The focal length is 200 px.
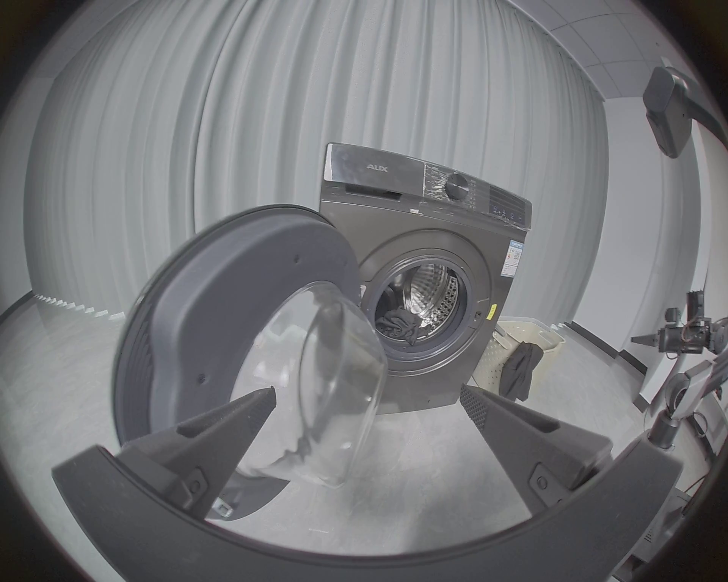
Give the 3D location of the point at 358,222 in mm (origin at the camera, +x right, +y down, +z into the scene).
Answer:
(-9, -147, 410)

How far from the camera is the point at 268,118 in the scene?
0.653 meters

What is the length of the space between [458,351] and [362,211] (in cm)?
54.0

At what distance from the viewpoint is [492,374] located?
2.545ft

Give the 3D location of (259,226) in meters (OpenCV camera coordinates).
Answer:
(-0.081, -0.050, 0.138)

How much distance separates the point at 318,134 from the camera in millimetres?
723

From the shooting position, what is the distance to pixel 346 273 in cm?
31.7

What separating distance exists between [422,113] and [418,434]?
4.654ft

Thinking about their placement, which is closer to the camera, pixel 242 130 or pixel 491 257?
pixel 491 257

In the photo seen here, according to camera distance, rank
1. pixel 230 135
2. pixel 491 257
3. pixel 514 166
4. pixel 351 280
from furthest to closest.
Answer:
1. pixel 514 166
2. pixel 230 135
3. pixel 491 257
4. pixel 351 280

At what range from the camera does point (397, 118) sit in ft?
2.465

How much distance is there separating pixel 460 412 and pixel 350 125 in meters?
1.386

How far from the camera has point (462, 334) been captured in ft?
1.931

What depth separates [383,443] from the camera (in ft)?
1.922

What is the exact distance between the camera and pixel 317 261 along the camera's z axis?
0.221 meters

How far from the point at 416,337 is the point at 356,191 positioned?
49.0 cm

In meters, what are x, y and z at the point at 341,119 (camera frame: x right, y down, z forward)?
(-0.097, -0.796, 0.729)

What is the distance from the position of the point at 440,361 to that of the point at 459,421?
34.5 centimetres

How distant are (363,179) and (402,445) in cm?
82.1

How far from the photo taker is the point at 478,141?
32.02 inches

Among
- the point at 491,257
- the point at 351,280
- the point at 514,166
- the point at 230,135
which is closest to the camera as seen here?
the point at 351,280

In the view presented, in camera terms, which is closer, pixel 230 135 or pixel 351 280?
pixel 351 280

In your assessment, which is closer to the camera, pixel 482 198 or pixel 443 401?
pixel 482 198
